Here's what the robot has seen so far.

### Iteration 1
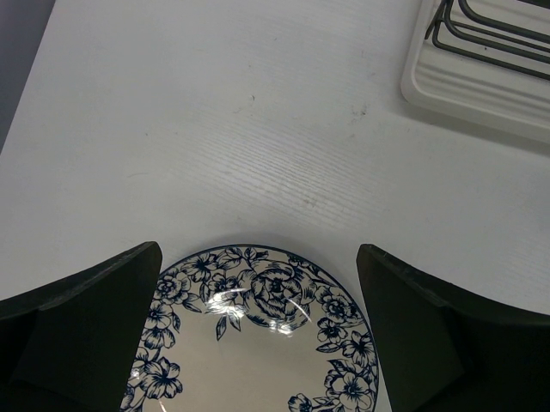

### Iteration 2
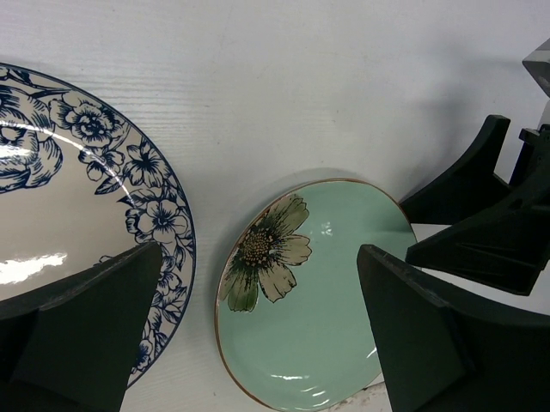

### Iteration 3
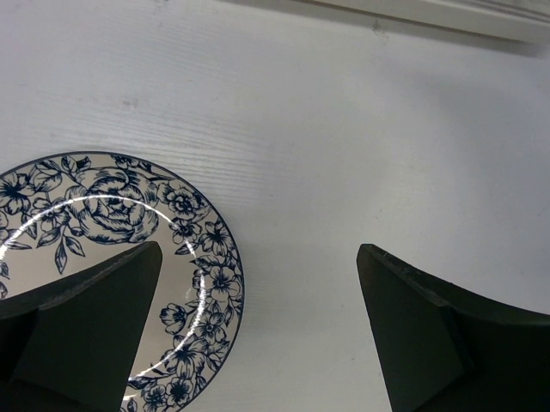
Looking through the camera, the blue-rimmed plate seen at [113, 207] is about 25.5 cm away.
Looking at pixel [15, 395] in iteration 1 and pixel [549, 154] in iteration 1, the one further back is pixel [549, 154] in iteration 1.
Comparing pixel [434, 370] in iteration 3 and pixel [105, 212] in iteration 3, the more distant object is pixel [105, 212] in iteration 3.
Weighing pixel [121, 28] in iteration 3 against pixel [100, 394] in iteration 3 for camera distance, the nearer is pixel [100, 394] in iteration 3.
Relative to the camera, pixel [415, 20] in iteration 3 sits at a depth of 30.0 cm.
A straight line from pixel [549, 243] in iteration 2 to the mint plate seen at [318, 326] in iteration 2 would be 17.8 cm long.
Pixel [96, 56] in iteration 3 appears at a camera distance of 25.4 cm.
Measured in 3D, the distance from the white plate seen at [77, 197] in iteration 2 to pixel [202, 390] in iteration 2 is 17.4 cm.
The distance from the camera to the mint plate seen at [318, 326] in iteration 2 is 29.2 cm.
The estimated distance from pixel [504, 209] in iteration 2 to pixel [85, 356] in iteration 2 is 24.1 cm.
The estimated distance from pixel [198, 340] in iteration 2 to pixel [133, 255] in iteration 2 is 15.9 cm.
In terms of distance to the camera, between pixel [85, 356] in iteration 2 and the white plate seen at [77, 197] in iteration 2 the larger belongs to the white plate seen at [77, 197] in iteration 2.
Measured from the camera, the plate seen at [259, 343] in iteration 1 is 28.4 cm away.
